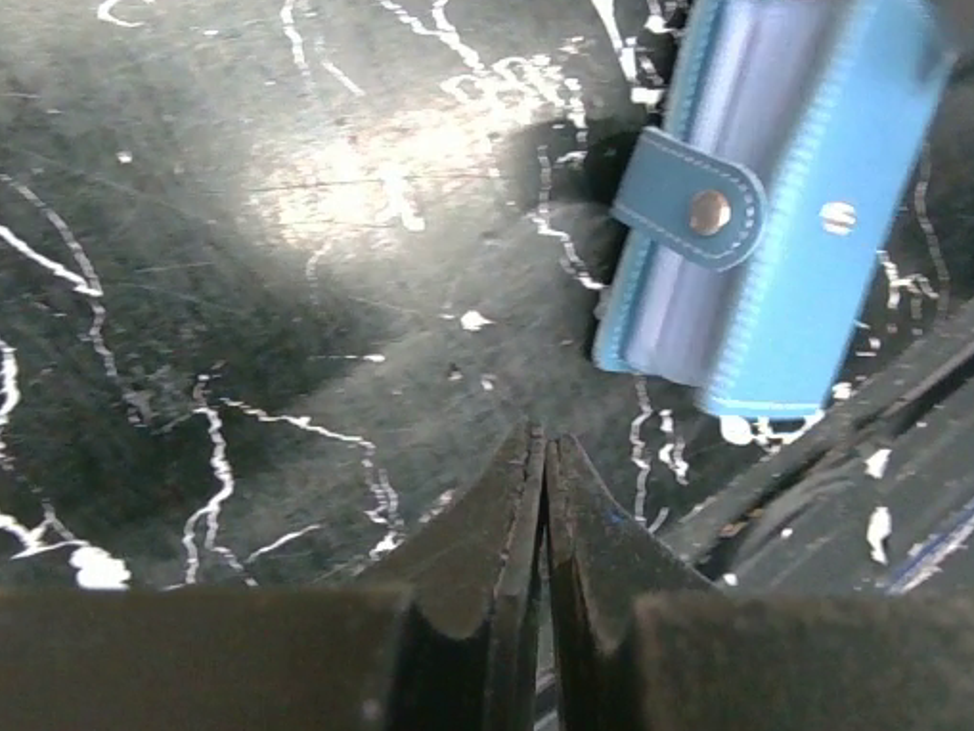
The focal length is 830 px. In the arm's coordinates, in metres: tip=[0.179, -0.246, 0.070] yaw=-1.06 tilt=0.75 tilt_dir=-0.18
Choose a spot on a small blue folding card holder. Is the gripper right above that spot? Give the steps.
Small blue folding card holder: at (770, 171)
Spot straight below the gripper: (420, 354)
Offset right in the image ~ 0.070 m
Offset up in the image ~ 0.042 m
Image right, in the arm's axes = (cos(yaw), sin(yaw)) = (cos(-1.06), sin(-1.06)) = (0.489, -0.872)
Image up, in the arm's axes = (-sin(yaw), cos(yaw)) = (0.872, 0.489)
Move = offset right * image right + offset up * image up = 0.070 * (0.489, -0.872) + 0.042 * (0.872, 0.489) = (0.071, -0.041) m
Goal = tip + move = (0.179, -0.246) + (0.071, -0.041) = (0.250, -0.287) m
Length of the move = sqrt(0.071**2 + (-0.041)**2) = 0.082 m
Lined up (within 0.02 m)? 0.082 >= 0.02, so no
